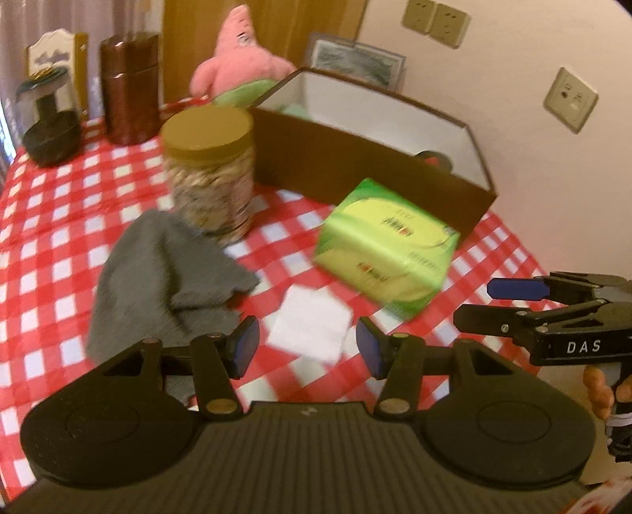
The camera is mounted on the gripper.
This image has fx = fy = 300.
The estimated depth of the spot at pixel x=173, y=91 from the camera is 0.534 m.
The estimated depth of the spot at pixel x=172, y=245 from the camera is 0.306 m.
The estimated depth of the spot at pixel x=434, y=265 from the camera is 0.266 m.
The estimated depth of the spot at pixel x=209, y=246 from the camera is 0.321 m.
